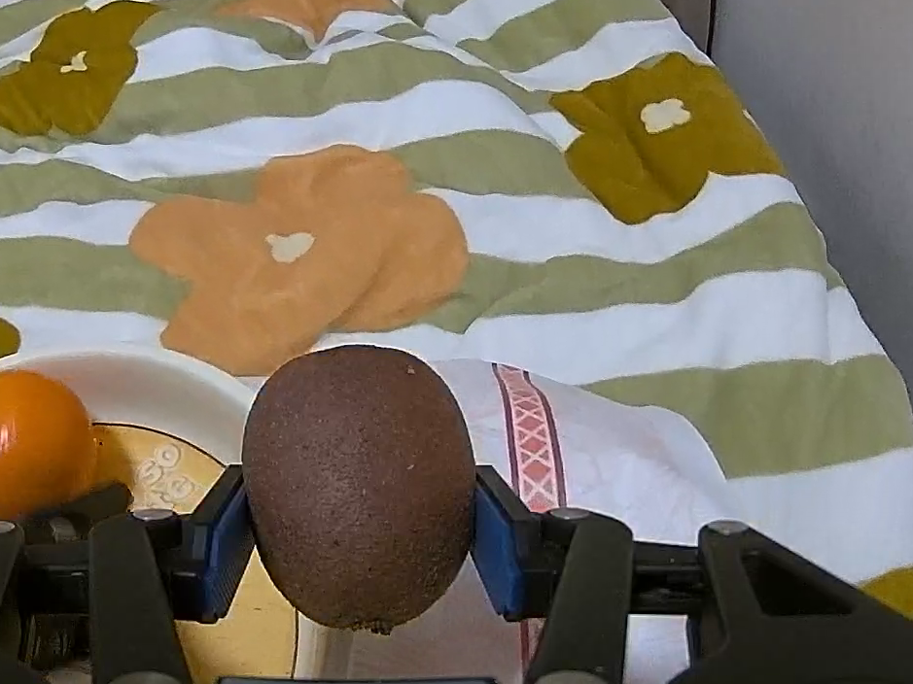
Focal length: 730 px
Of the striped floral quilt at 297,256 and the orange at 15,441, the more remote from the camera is the striped floral quilt.
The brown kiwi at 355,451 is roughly 4.2 centimeters across.
